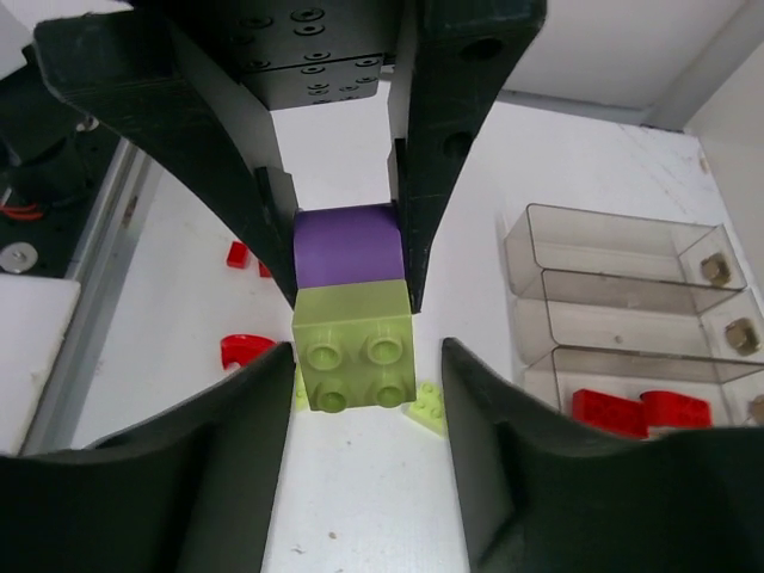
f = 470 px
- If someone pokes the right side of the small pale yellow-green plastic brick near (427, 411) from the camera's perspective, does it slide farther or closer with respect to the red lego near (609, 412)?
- farther
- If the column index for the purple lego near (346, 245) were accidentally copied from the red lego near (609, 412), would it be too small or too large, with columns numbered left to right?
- too large
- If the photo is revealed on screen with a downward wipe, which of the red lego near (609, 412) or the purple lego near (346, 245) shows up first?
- the purple lego
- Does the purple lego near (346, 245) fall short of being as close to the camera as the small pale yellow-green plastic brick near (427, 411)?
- no
